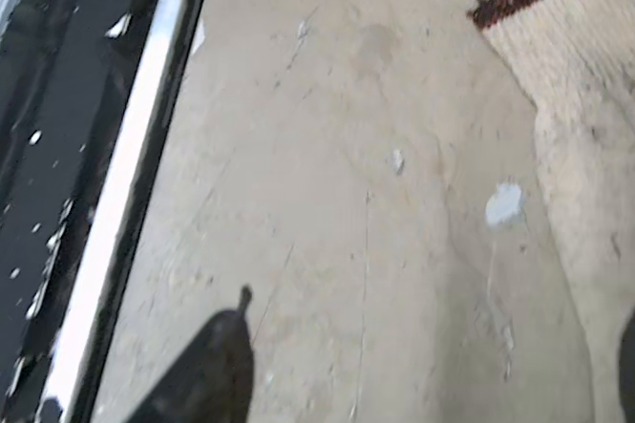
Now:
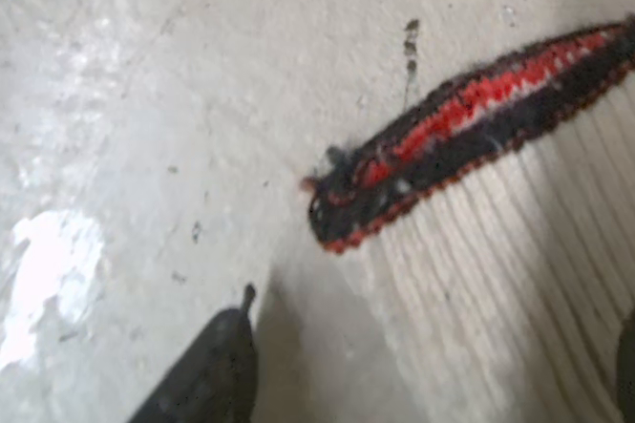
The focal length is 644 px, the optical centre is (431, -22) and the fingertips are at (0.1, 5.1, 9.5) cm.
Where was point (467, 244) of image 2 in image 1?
[534, 26]
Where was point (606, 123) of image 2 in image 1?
out of view
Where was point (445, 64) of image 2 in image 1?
out of view
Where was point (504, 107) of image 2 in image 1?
out of view
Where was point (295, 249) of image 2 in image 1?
[467, 34]
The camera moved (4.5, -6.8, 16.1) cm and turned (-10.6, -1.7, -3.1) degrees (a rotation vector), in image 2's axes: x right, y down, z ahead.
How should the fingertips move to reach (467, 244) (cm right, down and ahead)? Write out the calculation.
Match in image 1: (534, 26)
Lens distortion: small
Corrected for the turn = (534, 26) rotated by (10.6, 1.7, 3.1) degrees = (555, -87)
Disparity in y = -87 - 244 = -331 px
Pixels from centre = -87 - (-22) = -65 px
Depth = (focal length * move down - pixels from centre * move ahead) / disparity = (644 * (-6.8) - (-65) * 16.1) / (-331) = (-4379.2 - (-1046.5)) / (-331) = -3332.7 / (-331) = 10.1 cm
Right of the camera ~ 0.6 cm
Down from the camera ~ 3.9 cm
Offset = (right, down, depth) - fingertips = (0.6, 3.9, 10.1) - (0.1, 5.1, 9.5) = (0.5, -1.2, 0.6) cm
Is that point where the fingertips would close? maybe
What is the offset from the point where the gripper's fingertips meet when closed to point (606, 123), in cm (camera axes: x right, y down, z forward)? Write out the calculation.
Match in image 1: out of view, so can't triangulate
Estimated depth ~ 11.8 cm
Right of the camera ~ 3.2 cm
Down from the camera ~ 2.5 cm
Offset = (right, down, depth) - fingertips = (3.2, 2.5, 11.8) - (0.1, 5.1, 9.5) = (3.1, -2.6, 2.3) cm
Is that point where the fingertips would close? no
